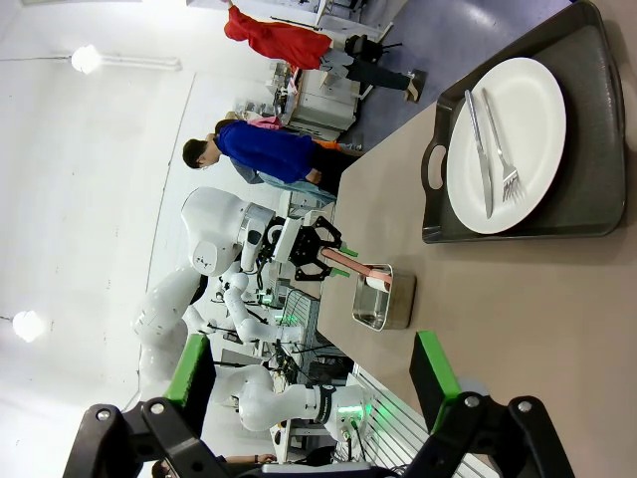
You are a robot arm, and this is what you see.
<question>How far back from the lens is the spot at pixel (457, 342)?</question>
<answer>0.50 metres.</answer>
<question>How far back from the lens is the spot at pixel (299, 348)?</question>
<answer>2.16 metres.</answer>
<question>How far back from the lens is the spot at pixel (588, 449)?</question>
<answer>0.24 metres.</answer>
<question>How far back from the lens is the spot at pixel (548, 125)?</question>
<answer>0.36 metres.</answer>
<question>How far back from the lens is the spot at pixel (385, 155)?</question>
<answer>0.92 metres.</answer>
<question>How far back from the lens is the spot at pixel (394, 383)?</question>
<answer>0.66 metres.</answer>
